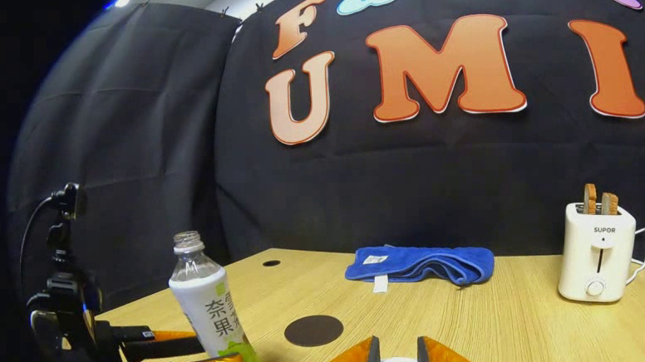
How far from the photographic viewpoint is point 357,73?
2.087 ft

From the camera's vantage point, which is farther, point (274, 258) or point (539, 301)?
point (274, 258)

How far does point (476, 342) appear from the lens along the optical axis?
21.9 cm

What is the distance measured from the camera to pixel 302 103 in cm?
75.8

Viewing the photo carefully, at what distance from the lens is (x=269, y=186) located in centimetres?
87.3

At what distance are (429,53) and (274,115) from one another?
1.694 feet

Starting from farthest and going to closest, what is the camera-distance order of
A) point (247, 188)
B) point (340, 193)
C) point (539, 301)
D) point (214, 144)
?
point (214, 144) → point (247, 188) → point (340, 193) → point (539, 301)

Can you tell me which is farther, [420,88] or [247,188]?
[247,188]

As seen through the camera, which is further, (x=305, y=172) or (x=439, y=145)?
(x=305, y=172)

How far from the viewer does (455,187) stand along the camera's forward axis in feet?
1.667

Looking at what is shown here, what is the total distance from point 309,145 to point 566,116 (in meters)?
0.641

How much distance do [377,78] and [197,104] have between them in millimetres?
799

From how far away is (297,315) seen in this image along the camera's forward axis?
393mm

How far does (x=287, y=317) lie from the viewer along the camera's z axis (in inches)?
15.36

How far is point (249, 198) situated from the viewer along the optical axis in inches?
37.41

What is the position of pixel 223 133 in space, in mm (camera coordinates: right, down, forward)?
(-427, -236, 1042)

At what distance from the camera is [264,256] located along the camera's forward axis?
2.786 ft

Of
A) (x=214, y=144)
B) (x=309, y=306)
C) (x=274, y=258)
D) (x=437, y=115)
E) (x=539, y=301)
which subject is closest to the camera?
(x=539, y=301)

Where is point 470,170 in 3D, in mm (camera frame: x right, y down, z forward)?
(302, -33, 482)

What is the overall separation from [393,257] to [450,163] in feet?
0.926

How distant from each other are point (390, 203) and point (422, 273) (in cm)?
21.7

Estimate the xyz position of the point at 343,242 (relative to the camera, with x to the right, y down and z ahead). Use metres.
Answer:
(0.057, 0.194, 0.722)

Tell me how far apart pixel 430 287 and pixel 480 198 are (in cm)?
24.1
